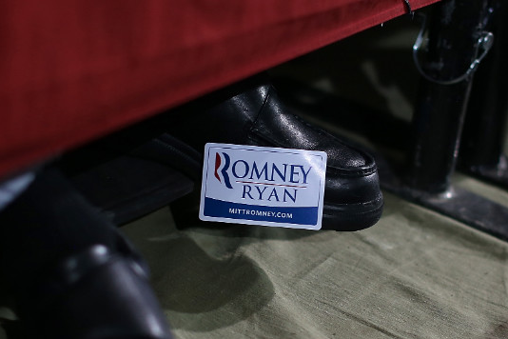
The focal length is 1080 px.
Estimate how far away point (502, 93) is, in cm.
117.1
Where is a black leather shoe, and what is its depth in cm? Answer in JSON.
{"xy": [288, 131], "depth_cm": 100.1}
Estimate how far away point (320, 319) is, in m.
0.97
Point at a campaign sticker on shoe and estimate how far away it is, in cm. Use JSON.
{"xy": [263, 186], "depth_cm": 99.7}
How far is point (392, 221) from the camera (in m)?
1.12
